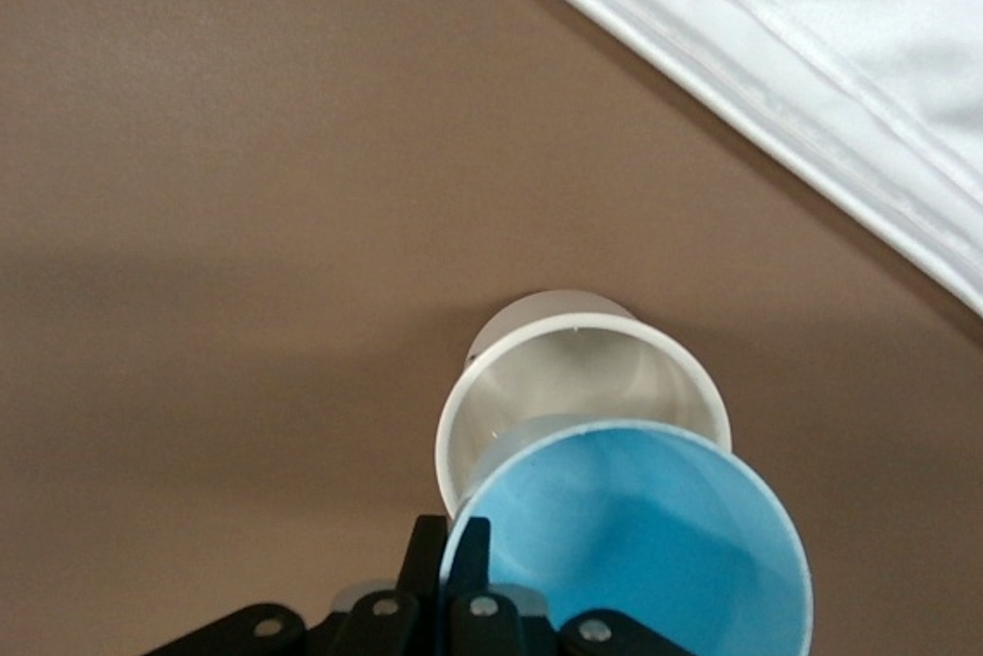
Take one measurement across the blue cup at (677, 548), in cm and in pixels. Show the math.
Real size ≈ 7.4 cm
Edges: (480, 480), (810, 594)
Size in pixels = √((810 − 480)² + (594 − 480)²) = 349 px
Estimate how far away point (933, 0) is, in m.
0.26
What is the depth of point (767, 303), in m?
0.29
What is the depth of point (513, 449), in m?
0.15
